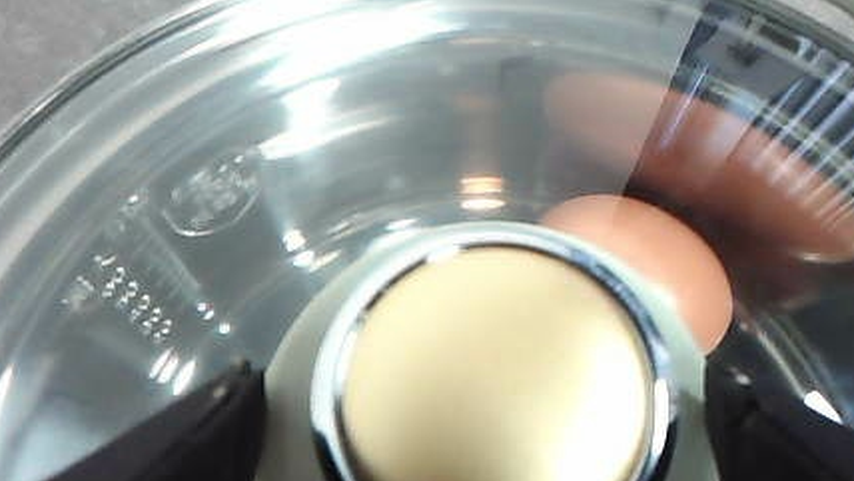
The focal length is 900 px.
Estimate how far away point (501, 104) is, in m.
0.229
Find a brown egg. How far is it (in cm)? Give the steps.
Pixel: (635, 232)
Endpoints: (581, 198), (731, 316)
Size in pixels = √((731 − 581)² + (316 − 198)²) = 191 px
True size ≈ 5.1 cm
Depth = focal length × true size ÷ size in pixels = 900 × 5.1 ÷ 191 = 24.0 cm
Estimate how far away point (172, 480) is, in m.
0.082
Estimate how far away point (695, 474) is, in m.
0.103
